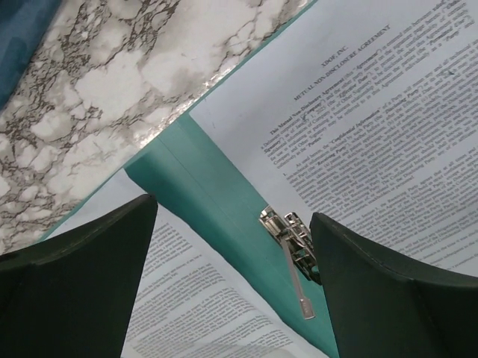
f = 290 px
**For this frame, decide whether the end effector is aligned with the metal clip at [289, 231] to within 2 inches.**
no

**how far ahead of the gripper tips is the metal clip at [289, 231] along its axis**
5.0 centimetres

